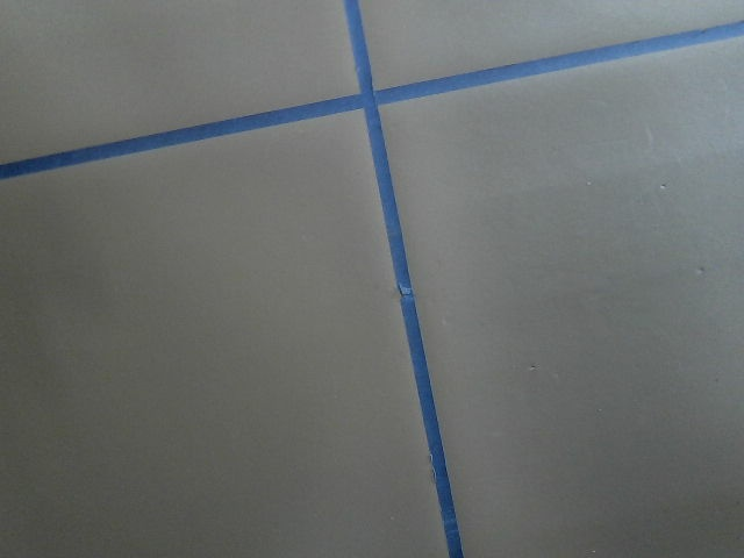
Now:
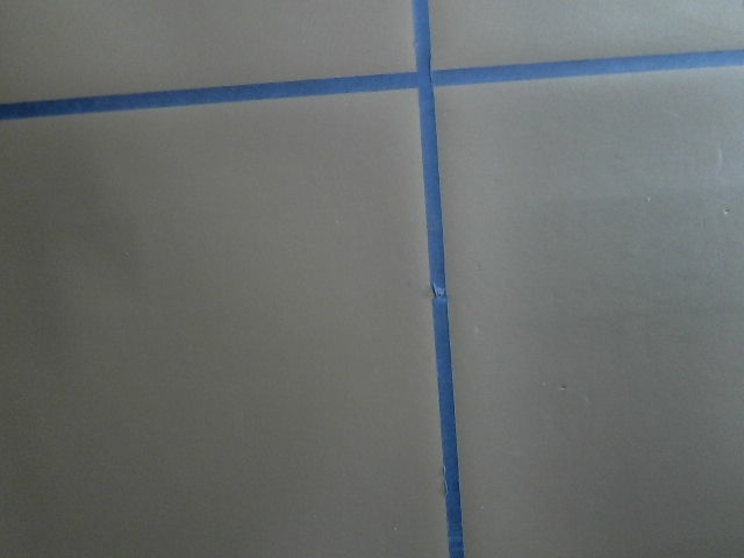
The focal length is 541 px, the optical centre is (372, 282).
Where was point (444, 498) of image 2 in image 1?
[434, 484]
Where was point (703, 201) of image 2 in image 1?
[640, 180]
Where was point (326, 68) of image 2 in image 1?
[277, 100]
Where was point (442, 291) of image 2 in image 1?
[408, 290]
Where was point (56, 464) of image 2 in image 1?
[70, 492]
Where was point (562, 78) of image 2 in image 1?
[494, 83]
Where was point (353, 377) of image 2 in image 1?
[336, 379]
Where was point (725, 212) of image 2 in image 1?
[662, 187]
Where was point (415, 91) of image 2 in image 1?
[361, 111]
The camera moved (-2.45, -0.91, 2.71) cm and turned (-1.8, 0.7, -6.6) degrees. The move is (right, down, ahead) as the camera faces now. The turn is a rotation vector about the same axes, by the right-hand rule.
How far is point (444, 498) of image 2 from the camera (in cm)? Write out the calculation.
Match in image 1: (434, 484)
Lens distortion: small
With the camera's turn undone = (434, 484) rotated by (1.8, -0.7, 6.6) degrees = (404, 470)
Shift in x = 404 - 444 = -40 px
Pixels from centre = 404 - 372 = 32 px
Depth = (focal length * move right - pixels from centre * move ahead) / shift = (541 * (-2.45) - 32 * 2.71) / (-40) = (-1325.45 - 86.72) / (-40) = -1412.17 / (-40) = 35.3 cm
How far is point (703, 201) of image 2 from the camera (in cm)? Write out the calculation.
Match in image 1: (640, 180)
Lens distortion: small
With the camera's turn undone = (640, 180) rotated by (1.8, -0.7, 6.6) degrees = (644, 194)
Shift in x = 644 - 703 = -59 px
Pixels from centre = 644 - 372 = 272 px
Depth = (focal length * move right - pixels from centre * move ahead) / shift = (541 * (-2.45) - 272 * 2.71) / (-59) = (-1325.45 - 737.12) / (-59) = -2062.57 / (-59) = 35.0 cm
